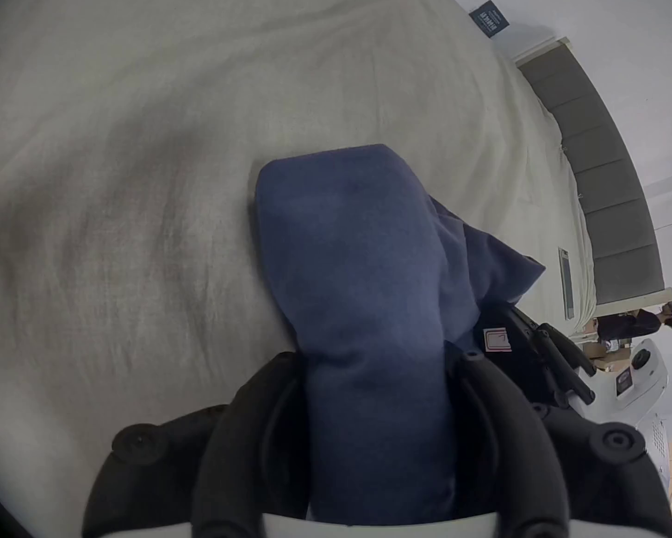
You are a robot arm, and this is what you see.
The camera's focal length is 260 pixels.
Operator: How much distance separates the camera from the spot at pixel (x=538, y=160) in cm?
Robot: ~42.7 centimetres.
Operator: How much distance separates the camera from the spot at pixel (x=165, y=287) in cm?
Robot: ~8.1 centimetres.
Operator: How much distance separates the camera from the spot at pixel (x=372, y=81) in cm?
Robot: ~15.3 centimetres.
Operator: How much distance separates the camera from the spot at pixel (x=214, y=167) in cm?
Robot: ~9.4 centimetres.
